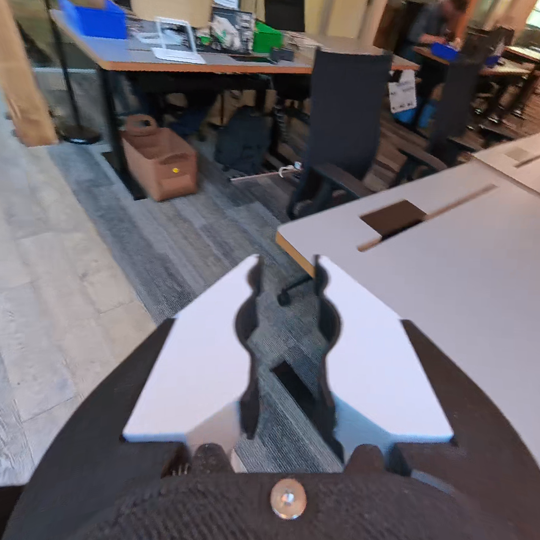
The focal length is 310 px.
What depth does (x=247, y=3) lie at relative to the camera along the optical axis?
382.3 cm

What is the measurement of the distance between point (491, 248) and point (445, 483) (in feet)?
3.567

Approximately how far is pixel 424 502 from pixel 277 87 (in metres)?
2.255

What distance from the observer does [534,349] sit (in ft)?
2.121

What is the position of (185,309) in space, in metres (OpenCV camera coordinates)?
(-0.026, 0.013, 0.098)

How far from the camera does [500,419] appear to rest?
6.1 centimetres

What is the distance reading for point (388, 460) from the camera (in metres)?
0.061

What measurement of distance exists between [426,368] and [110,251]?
1.748 m

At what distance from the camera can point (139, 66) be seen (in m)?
1.430

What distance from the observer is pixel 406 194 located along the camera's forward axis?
1065 mm

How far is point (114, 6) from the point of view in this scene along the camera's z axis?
164.2 cm

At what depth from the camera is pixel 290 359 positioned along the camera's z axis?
1.335 meters

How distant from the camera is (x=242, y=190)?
7.341 feet

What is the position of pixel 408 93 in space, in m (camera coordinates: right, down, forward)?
(1.681, -2.095, 3.681)

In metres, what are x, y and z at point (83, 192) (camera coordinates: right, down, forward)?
(-1.086, -0.444, 1.902)

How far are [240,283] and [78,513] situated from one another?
0.241 ft

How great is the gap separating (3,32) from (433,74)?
3.880m
